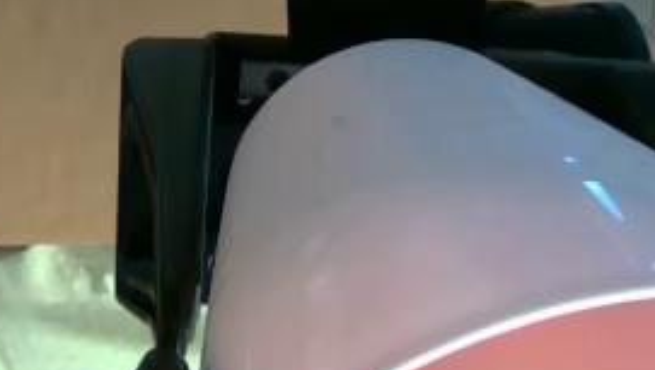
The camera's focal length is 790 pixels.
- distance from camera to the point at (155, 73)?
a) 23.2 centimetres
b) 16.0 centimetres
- b) 16.0 centimetres
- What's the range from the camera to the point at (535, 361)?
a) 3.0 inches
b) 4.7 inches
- b) 4.7 inches
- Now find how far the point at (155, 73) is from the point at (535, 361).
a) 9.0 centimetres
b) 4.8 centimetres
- a) 9.0 centimetres
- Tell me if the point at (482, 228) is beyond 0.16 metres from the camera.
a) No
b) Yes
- a) No
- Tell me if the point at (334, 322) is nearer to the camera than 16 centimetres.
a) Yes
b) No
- a) Yes
